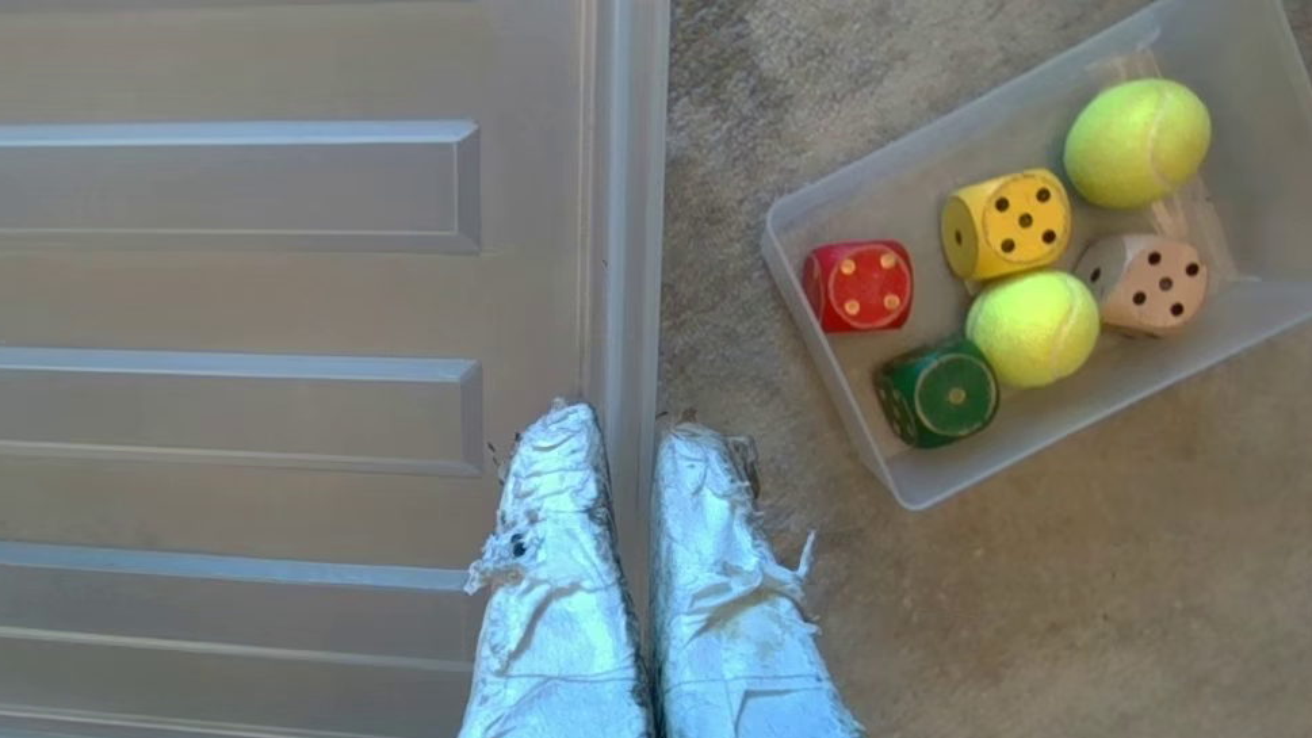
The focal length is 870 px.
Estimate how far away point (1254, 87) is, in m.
0.430
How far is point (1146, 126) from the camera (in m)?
0.432
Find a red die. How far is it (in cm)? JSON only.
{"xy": [856, 275], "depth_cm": 45.6}
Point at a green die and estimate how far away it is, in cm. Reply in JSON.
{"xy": [934, 383], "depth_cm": 46.5}
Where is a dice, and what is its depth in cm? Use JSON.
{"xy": [1008, 214], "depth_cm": 44.9}
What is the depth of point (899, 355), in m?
0.504
